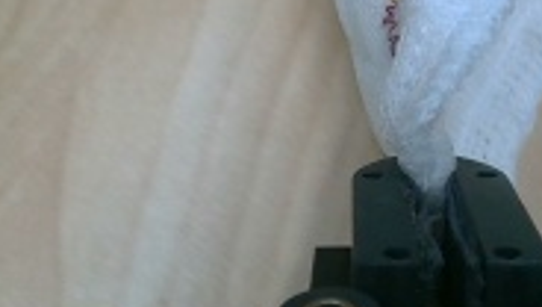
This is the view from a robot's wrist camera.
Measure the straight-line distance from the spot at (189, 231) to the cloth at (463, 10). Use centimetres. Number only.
6.8
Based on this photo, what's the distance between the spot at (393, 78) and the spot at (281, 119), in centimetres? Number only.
3.3
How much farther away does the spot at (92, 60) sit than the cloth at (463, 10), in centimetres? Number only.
4.0
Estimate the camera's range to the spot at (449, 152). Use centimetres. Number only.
10.9
